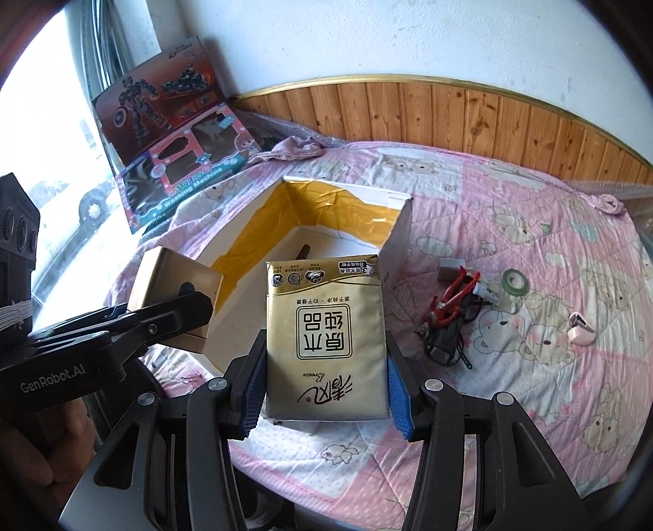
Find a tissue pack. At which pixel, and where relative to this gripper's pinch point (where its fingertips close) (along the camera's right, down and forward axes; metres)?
(327,338), offset (0.000, -0.009, -0.030)

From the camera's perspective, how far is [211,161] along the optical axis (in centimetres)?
67.0

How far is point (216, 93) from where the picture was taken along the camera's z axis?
2.224 ft

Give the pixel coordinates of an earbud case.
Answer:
(580,335)

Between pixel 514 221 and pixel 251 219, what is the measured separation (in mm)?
512

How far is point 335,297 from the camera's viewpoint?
105 mm

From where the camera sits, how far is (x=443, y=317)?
29.9 centimetres

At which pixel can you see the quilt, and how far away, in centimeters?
(530,229), 38.2 centimeters

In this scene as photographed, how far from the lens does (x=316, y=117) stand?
27.84 inches

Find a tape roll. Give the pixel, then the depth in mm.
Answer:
[514, 282], 318 mm

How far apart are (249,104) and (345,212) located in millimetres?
692

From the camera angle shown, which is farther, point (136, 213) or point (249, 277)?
point (136, 213)

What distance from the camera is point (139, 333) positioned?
0.087 m

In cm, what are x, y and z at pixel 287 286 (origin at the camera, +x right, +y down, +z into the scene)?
(-1.6, 0.7, 11.1)

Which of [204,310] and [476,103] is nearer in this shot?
[204,310]

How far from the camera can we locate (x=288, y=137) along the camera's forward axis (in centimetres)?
72.5

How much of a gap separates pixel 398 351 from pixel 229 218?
0.573 meters

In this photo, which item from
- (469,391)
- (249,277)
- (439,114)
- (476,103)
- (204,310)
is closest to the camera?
(204,310)

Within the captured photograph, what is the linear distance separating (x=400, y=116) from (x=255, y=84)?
50.7cm

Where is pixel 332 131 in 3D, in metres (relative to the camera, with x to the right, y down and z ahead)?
(0.030, -0.448, 0.723)

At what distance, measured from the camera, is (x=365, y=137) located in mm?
695
